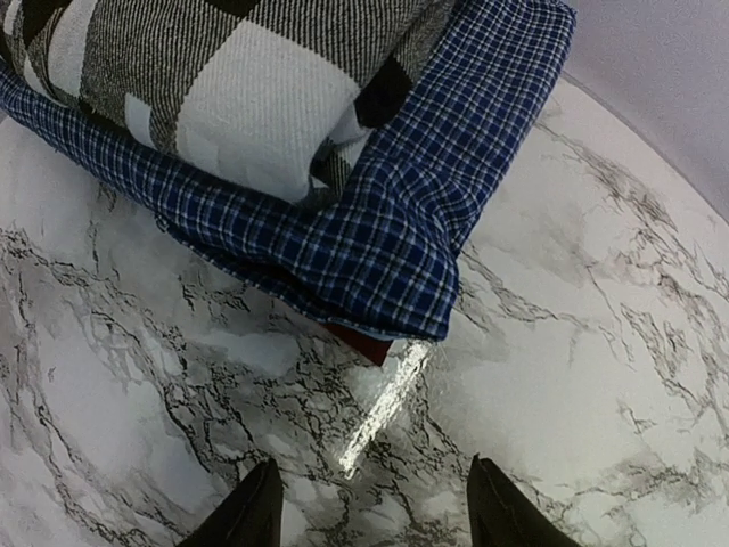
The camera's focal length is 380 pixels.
Q1. between the spot at column 655, row 72 and the spot at column 72, row 264 which is further from camera
A1. The spot at column 655, row 72.

Q2. between the spot at column 482, row 514 and the spot at column 648, row 59 which is further from camera
A2. The spot at column 648, row 59.

Q3. between the spot at column 360, row 295 and the spot at column 112, row 474 which is further from camera
A3. The spot at column 112, row 474.

Q4. The spot at column 564, row 478 — depth? Write numbers in words.
A4. Fifteen centimetres.

Q5. Length of the straight line joining the spot at column 112, row 474 and the spot at column 648, row 59? Write numbers in words.
A5. Forty-two centimetres.

Q6. Say how far the spot at column 482, row 514 is from the spot at column 360, row 295. Write numbers in words.
A6. Six centimetres.

Q7. Report the point-to-point distance between the spot at column 564, row 478 and the spot at column 72, row 264. Write numbers in words.
A7. Twenty-six centimetres.

